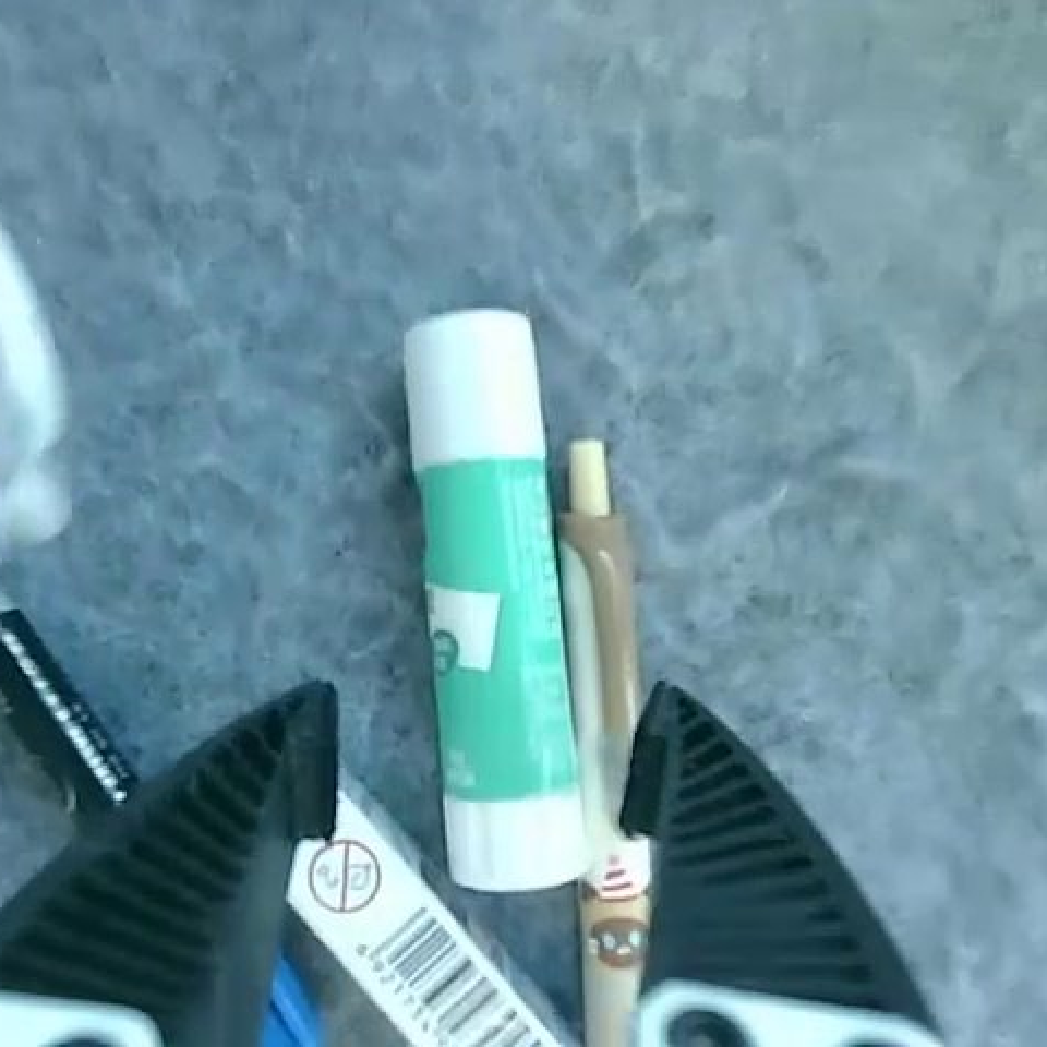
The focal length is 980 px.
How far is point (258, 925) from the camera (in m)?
0.100
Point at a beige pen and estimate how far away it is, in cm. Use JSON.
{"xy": [596, 557], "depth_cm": 15.5}
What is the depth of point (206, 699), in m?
0.156
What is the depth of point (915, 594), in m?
0.157
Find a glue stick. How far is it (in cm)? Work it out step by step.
Location: (509, 768)
Edge pixels: (461, 313), (521, 891)
Apparent size = √((521 - 461)² + (891 - 313)²) = 581 px
Actual size ≈ 8.4 cm
Depth = focal length × actual size / apparent size = 980 × 8.4 / 581 = 14.2 cm
